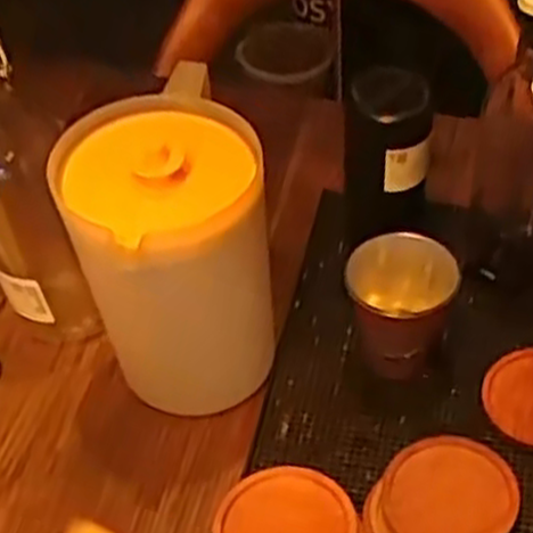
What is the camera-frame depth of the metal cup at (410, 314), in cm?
71.7
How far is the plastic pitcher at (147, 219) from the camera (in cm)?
66.0
